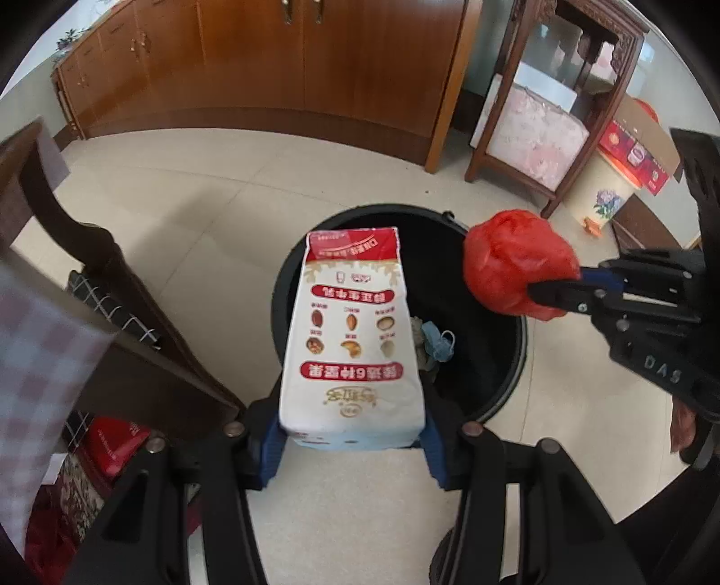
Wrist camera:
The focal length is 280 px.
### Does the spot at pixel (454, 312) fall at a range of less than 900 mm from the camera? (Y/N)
Y.

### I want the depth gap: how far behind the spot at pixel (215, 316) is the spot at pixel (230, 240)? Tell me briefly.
Just about 81 mm.

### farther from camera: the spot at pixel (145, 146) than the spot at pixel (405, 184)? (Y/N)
Y.

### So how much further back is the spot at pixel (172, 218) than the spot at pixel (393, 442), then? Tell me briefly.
By about 492 mm.

